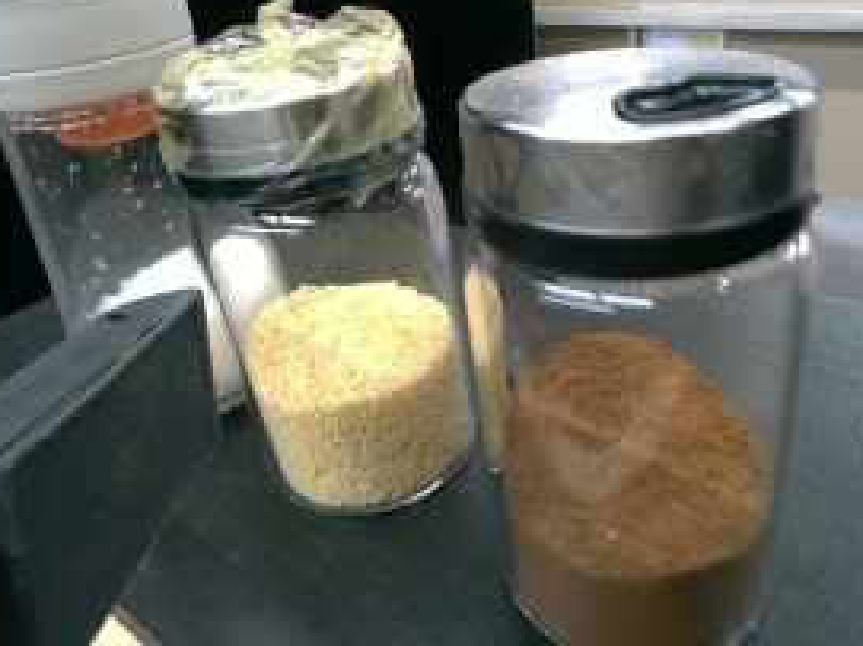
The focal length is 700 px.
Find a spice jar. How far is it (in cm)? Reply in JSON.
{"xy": [638, 147], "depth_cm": 8.7}
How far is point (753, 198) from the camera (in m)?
0.091
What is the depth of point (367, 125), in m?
0.137
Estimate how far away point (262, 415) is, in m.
0.175
